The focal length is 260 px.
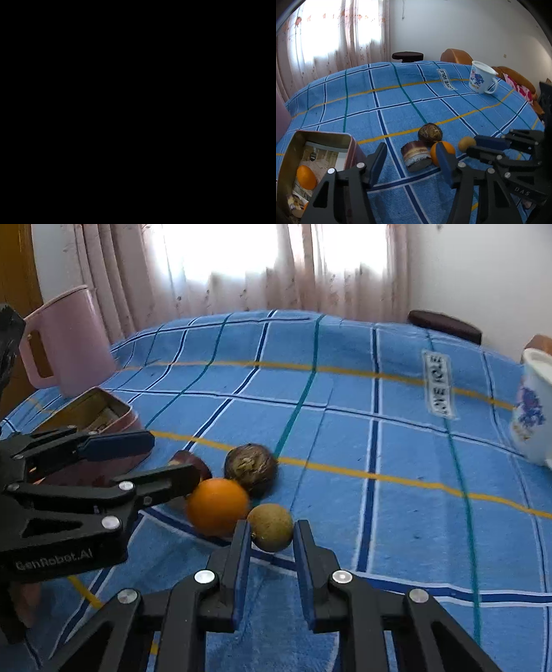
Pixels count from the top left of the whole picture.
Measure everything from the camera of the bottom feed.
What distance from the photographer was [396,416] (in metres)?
0.23

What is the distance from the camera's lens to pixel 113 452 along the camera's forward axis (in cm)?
15.4

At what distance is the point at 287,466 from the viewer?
0.19m

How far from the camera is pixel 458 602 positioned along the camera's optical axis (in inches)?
3.74

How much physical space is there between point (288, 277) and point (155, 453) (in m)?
1.32

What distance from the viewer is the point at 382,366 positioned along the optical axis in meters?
0.28

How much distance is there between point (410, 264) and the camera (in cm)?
160.8

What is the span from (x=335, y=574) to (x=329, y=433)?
0.503 feet

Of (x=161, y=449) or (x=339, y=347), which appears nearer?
(x=161, y=449)

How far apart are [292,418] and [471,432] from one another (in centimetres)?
18.6

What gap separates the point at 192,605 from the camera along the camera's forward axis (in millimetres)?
61

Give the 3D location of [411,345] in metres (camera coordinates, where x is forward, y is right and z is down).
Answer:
(0.265, 0.168, -0.128)

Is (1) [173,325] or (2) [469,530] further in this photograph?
(1) [173,325]

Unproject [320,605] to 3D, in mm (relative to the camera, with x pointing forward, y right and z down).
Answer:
(67, 14, 48)

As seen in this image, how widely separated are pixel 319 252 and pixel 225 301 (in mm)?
672

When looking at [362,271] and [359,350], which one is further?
[362,271]

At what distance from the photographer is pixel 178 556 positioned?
5.54 inches
